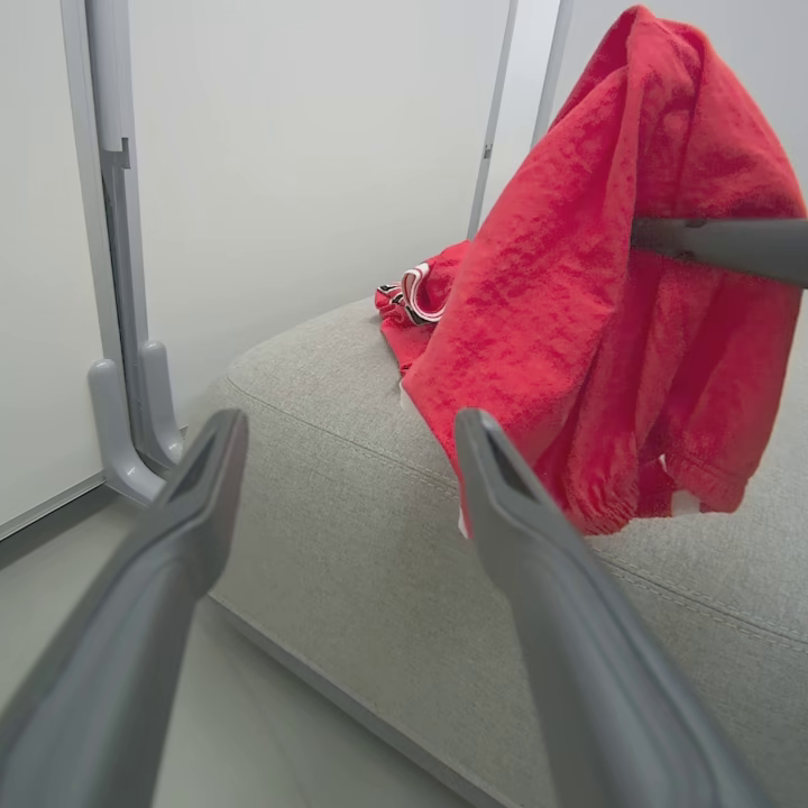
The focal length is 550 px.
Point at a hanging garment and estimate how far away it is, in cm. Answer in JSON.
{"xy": [615, 293], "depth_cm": 20.2}
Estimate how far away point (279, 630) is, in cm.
49.2
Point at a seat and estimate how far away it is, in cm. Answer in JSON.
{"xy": [772, 585], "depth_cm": 30.2}
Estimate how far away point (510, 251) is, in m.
0.205
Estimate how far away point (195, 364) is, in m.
0.855
